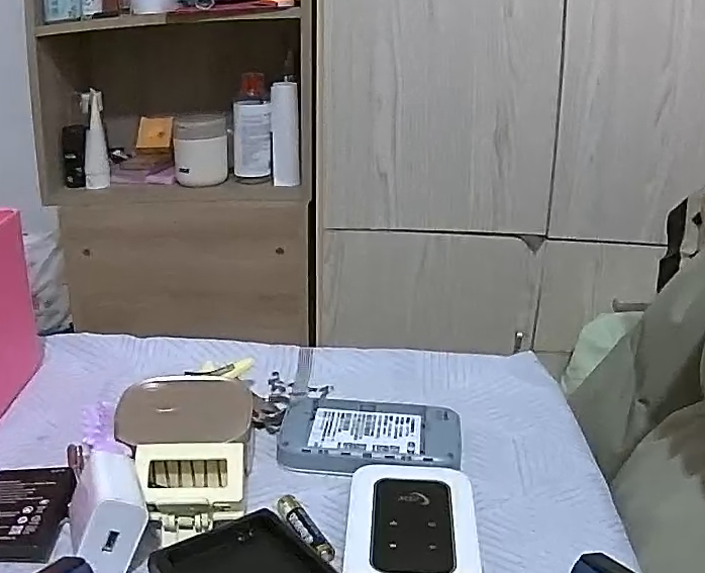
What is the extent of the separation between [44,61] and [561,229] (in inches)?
37.94

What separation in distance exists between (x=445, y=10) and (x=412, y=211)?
0.34 metres

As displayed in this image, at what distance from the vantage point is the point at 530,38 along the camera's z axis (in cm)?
113.1

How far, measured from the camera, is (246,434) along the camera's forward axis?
0.36 metres

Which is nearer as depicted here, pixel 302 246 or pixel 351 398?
pixel 351 398

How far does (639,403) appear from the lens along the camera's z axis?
557 millimetres

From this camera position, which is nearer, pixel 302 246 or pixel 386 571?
pixel 386 571

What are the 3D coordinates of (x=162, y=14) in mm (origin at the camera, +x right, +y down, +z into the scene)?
(-320, -477, 1206)

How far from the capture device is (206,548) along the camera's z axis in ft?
0.98

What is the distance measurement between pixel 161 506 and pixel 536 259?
1048 millimetres

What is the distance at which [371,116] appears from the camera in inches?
46.94

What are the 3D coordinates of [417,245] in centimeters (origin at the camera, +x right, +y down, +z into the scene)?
(11.0, -7.1, 126.9)

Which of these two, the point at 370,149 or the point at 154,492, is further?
the point at 370,149

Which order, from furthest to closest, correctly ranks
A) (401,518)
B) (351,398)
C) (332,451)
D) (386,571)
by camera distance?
(351,398), (332,451), (401,518), (386,571)

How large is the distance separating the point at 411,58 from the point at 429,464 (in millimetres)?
910

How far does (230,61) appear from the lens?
1448mm

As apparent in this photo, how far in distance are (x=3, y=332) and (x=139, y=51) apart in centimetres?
117.1

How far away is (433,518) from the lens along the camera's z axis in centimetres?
32.2

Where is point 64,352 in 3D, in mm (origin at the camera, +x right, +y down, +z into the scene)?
(-194, 41, 478)

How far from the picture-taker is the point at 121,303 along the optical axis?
135.0 cm

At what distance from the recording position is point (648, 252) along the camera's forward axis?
1253mm

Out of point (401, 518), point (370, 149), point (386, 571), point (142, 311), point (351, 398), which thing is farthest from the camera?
point (142, 311)

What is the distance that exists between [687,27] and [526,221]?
0.44 m
